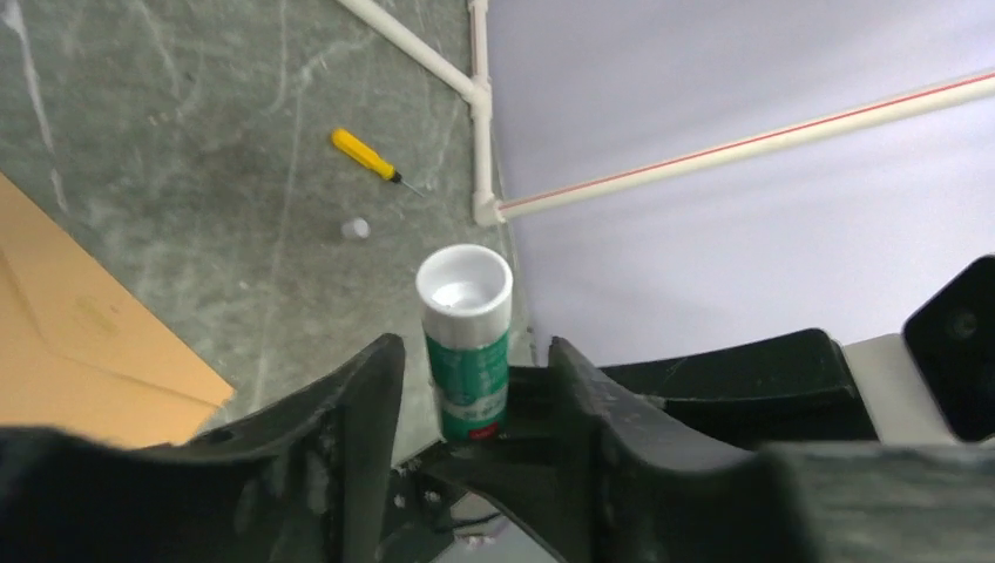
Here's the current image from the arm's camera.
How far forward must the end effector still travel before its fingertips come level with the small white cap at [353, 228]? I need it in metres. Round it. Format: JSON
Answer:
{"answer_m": 0.31}
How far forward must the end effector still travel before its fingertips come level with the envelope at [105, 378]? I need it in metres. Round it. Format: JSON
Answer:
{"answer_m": 0.08}
